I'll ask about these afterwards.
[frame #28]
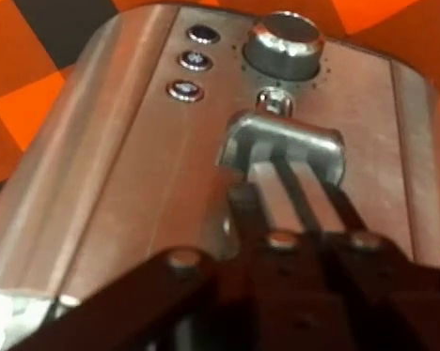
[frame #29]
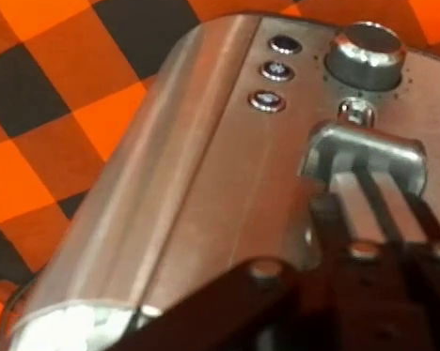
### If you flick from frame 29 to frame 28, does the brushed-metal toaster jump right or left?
left

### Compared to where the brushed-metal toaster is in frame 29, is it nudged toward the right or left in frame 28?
left

